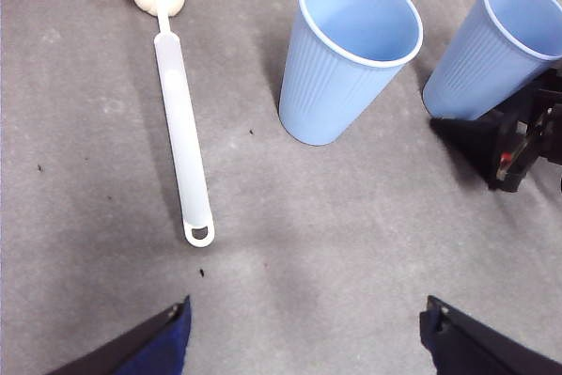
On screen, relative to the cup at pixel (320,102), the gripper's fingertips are lower.
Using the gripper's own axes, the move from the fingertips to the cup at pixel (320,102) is 8 millimeters right, 48 millimeters up and 200 millimeters forward.
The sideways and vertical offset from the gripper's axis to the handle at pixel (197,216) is 75 millimeters left and 23 millimeters down.
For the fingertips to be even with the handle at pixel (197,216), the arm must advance 166 millimeters.
